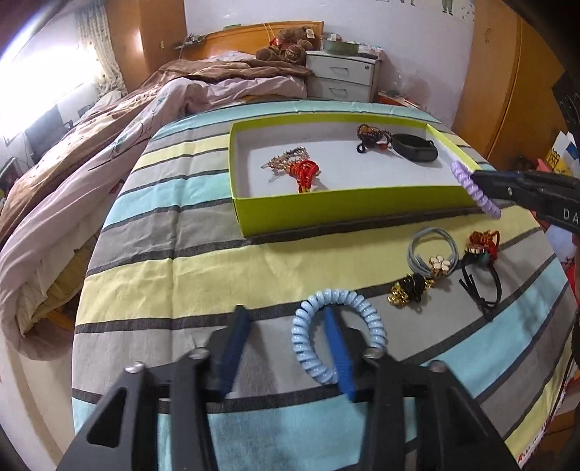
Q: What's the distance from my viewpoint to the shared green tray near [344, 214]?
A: 15.7 cm
